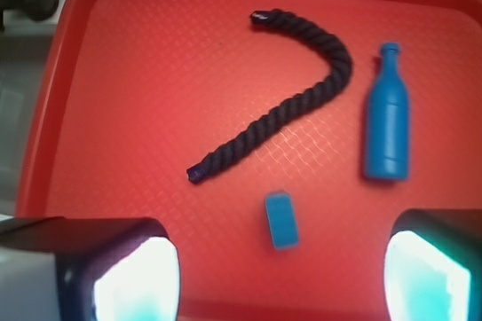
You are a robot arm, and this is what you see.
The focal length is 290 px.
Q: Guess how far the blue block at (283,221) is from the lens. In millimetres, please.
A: Maybe 173 millimetres.
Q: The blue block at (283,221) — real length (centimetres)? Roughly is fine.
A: It's about 3 centimetres long.
